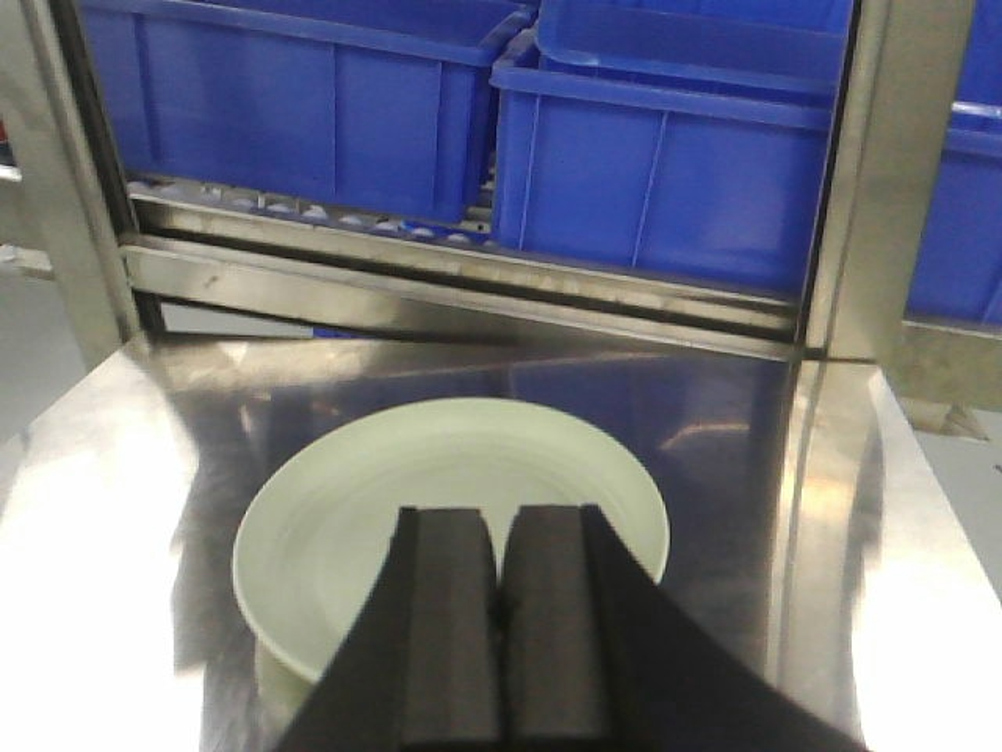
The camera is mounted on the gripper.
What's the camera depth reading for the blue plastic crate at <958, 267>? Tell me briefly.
About 24.9 inches.
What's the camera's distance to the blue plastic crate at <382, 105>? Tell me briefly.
Looks like 28.6 inches.
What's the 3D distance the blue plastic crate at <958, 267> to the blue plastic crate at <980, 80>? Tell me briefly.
Just about 9.7 inches.
